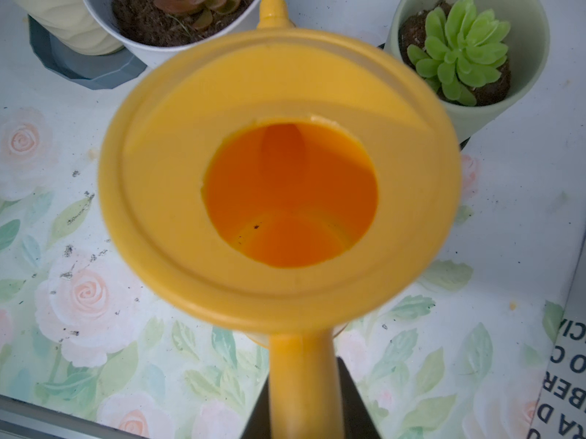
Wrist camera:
Prompt: Find the distance between the spot at x=165, y=198 and the camera.
Response: 2.4 inches.

Prompt: Find the distance between the spot at x=531, y=202 and the camera.
Response: 9.5 inches.

Prompt: Find the distance between the spot at x=358, y=72 and the camera.
Response: 2.7 inches.

